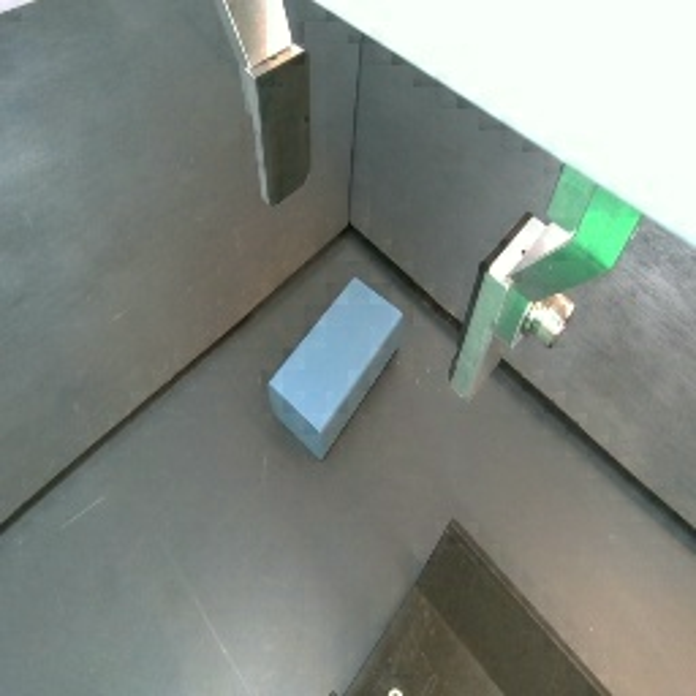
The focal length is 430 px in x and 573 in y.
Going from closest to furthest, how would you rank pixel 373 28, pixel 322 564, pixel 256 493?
pixel 373 28 < pixel 322 564 < pixel 256 493

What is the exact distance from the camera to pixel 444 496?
294mm

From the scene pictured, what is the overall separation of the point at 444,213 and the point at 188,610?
293 millimetres

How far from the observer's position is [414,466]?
30.5 cm

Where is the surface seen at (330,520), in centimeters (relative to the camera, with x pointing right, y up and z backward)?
(-0.6, -8.6, -28.6)

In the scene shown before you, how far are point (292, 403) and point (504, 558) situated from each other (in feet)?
0.52

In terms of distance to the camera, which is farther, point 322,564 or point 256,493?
point 256,493

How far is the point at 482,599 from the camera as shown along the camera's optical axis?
239 millimetres

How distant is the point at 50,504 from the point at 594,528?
0.37 m

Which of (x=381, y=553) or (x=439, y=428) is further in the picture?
(x=439, y=428)

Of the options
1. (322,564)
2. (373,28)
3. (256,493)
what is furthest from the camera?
(256,493)

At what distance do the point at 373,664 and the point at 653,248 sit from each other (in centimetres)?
27.4

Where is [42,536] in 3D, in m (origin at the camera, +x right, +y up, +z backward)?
(-0.197, -0.092, -0.279)

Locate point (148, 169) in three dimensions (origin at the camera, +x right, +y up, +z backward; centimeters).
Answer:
(-14.1, 10.0, -31.2)

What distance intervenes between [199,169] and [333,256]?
0.13 m

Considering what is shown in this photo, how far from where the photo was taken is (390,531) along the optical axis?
0.930 feet

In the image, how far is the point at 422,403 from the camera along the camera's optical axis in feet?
1.08

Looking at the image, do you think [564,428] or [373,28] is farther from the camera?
[564,428]

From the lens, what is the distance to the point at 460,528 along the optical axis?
24.7cm

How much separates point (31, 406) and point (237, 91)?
232 millimetres

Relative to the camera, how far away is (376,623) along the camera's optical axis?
25.7 cm

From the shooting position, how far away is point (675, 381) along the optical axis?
0.28m

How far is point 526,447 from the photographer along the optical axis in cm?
31.2
